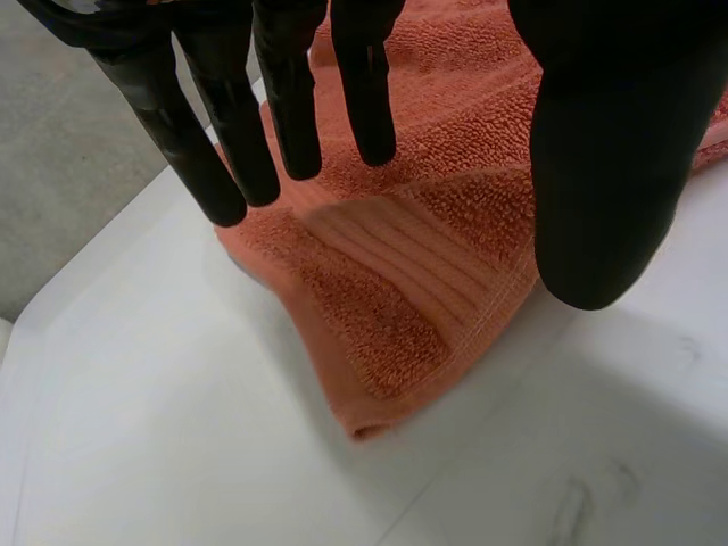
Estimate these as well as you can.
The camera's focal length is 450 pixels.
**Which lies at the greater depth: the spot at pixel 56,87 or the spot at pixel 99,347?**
the spot at pixel 56,87

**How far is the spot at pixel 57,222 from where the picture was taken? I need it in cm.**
around 52.2 centimeters

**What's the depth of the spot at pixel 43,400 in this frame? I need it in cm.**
around 30.3 centimeters

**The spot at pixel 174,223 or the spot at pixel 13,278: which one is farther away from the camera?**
the spot at pixel 13,278

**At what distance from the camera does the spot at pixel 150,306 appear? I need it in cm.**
around 29.4 centimeters

